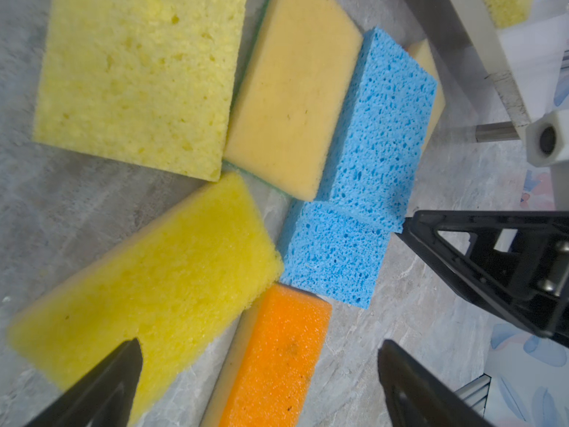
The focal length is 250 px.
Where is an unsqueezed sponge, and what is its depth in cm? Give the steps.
Pixel: (380, 131)
Endpoints: (358, 217), (402, 49)
Apparent span = √((402 - 358)² + (217 - 49)²) = 174 px
Actual span ≈ 12.2 cm
Distance from the camera = focal length · actual span / apparent span = 250 · 12.2 / 174 = 17.5 cm
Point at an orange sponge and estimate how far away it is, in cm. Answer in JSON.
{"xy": [260, 391], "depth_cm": 16.1}
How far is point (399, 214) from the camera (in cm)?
19.1
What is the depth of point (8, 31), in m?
0.095
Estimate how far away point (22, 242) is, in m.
0.104
